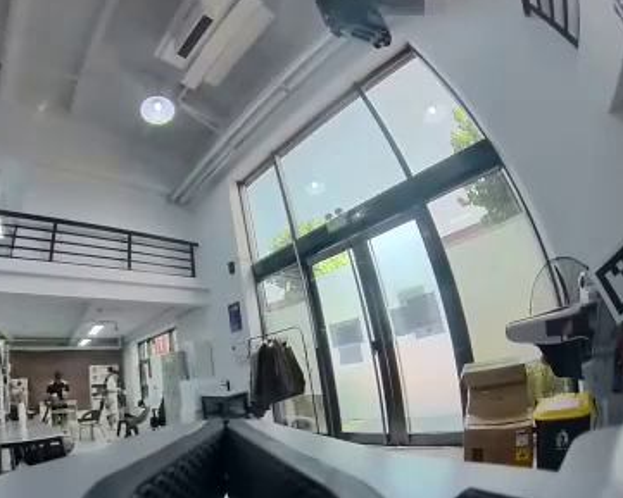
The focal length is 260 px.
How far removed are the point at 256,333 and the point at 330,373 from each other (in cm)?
125.1

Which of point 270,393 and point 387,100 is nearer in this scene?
point 270,393

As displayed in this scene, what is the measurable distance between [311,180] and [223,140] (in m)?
1.595

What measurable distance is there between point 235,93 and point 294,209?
237.9 centimetres

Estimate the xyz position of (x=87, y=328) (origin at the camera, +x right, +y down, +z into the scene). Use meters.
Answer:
(-4.443, 1.522, 3.797)

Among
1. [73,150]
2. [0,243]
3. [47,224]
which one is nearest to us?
[0,243]

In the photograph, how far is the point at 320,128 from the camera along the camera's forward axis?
13.043 ft

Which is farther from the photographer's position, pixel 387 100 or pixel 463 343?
pixel 387 100

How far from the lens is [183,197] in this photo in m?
4.839

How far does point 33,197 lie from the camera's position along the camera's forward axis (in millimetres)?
2622

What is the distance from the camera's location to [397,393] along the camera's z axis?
2.636 m

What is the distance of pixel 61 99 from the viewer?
3115 millimetres

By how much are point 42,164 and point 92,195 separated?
1.072 meters

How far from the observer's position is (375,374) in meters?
2.822

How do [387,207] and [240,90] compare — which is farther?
[240,90]

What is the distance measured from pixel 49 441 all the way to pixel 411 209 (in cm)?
398.3

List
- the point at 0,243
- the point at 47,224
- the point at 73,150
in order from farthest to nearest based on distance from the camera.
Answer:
the point at 73,150, the point at 47,224, the point at 0,243

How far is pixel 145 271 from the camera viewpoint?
11.711ft

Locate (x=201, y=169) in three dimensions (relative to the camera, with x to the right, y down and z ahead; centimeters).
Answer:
(-190.2, -150.2, 442.0)

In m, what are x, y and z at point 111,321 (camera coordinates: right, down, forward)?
(-3.959, 1.397, 4.066)

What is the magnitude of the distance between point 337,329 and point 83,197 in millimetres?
4541

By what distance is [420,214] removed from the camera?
115.01 inches

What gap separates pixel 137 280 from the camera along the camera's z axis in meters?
3.361
